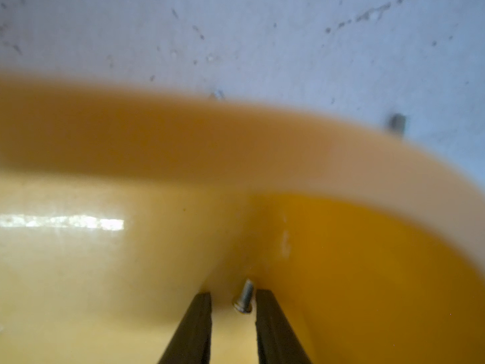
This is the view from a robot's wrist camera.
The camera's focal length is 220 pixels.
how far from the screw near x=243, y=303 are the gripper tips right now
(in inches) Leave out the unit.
0.2
